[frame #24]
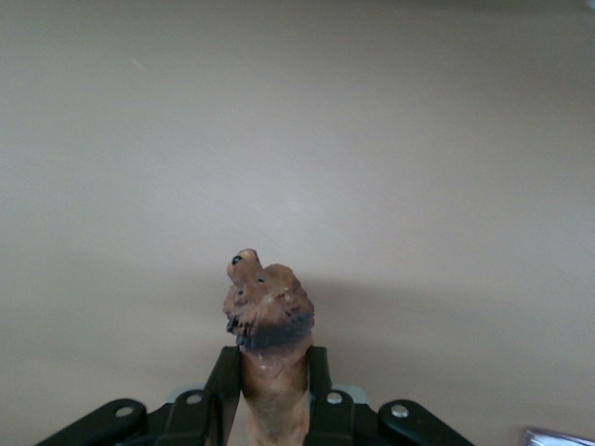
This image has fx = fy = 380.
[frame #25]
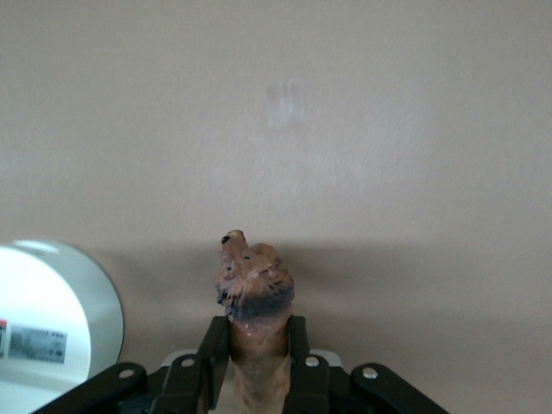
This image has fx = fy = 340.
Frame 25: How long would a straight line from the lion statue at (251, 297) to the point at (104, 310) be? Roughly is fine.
About 121 millimeters, straight-line.

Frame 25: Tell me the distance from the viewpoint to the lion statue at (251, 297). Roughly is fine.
Maybe 136 millimeters.

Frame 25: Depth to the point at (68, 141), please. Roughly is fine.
Somewhere near 222 millimeters.

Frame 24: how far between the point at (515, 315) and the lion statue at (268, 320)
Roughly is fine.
My estimate is 244 millimeters.

